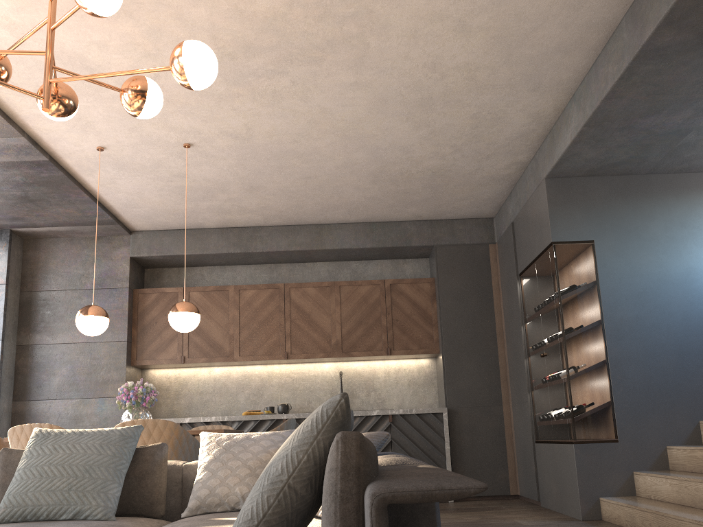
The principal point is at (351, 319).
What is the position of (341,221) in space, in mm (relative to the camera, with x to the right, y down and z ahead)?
(-111, -1090, 6760)

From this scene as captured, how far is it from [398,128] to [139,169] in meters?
2.29

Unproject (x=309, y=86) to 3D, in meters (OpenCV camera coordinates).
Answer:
(-0.28, -1.60, 4.16)

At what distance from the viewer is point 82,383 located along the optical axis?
255 inches

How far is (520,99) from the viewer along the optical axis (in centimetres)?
444

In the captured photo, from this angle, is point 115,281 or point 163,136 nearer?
point 163,136

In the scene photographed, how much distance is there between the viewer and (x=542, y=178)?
516 centimetres

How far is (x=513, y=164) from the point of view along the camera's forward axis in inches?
216

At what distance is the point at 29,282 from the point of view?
6.69 m

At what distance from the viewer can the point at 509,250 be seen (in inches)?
244

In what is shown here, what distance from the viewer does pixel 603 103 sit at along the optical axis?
3957 mm

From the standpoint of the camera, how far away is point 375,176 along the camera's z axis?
18.5ft

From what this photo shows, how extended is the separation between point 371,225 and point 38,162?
132 inches

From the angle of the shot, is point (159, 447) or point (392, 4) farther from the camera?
point (392, 4)

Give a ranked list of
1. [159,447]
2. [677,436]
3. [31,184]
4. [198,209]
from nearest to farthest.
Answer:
[159,447] → [677,436] → [31,184] → [198,209]

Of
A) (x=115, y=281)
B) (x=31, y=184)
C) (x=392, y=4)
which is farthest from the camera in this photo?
(x=115, y=281)

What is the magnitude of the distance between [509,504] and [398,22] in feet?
14.2

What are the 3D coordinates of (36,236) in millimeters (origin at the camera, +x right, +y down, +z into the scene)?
(-3492, -916, 6712)

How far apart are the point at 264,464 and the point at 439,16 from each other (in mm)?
2690

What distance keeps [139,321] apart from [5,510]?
4.39 m

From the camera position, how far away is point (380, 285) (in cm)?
682

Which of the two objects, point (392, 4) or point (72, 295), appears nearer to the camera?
point (392, 4)

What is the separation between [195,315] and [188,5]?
2112mm
